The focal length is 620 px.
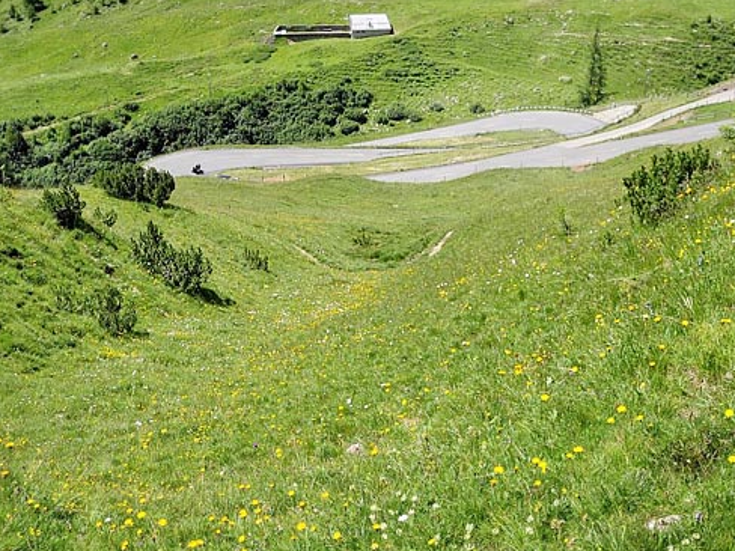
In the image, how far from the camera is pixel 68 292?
21771mm

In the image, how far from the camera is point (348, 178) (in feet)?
211

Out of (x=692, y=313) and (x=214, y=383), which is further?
(x=214, y=383)

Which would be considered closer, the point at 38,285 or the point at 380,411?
the point at 380,411

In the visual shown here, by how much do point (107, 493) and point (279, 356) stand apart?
825 centimetres

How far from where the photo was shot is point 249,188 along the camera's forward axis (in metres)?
58.6

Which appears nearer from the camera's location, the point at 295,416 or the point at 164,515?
the point at 164,515

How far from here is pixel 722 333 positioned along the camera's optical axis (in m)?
6.59

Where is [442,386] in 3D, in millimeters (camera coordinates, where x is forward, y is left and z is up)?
(10484, -1271, -1871)

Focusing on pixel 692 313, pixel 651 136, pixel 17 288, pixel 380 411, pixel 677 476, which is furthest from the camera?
pixel 651 136

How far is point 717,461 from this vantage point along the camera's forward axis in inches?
198

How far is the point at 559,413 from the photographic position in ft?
22.6

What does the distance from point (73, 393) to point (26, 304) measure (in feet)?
18.8

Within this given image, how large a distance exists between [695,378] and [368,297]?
19035mm

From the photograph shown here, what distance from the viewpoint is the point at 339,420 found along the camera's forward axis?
11142 millimetres

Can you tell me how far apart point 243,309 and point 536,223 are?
1274cm

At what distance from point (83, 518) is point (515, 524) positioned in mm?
6359

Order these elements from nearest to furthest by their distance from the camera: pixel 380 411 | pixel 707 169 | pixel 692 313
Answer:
pixel 692 313 < pixel 380 411 < pixel 707 169

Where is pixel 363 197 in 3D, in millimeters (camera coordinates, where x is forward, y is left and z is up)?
(56704, 283, 7078)

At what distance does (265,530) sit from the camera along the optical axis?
6.88 metres

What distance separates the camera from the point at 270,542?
261 inches

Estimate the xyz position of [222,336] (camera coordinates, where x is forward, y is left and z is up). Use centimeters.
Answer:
(2222, 509, -215)

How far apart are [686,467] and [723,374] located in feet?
4.72
